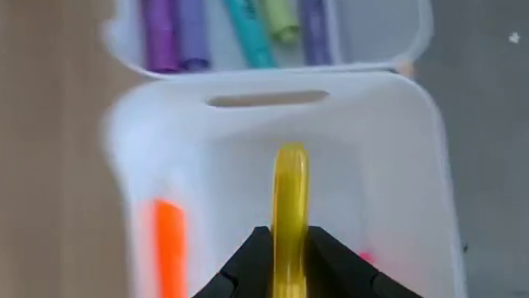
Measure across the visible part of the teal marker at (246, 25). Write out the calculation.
Physical size ≈ 1.6 cm
Edge pixels: (235, 30), (260, 20)
Size in pixels = √((260 − 235)² + (30 − 20)²) = 27 px
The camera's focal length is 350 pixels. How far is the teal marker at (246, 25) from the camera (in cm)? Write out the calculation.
Distance from the camera = focal length × physical size / size in pixels = 350 × 1.6 / 27 = 20.7 cm
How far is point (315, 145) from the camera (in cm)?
21.5
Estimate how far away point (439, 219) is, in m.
0.152
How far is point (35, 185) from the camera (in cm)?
19.9
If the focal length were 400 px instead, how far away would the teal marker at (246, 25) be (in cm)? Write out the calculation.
Distance from the camera = focal length × physical size / size in pixels = 400 × 1.6 / 27 = 23.7 cm
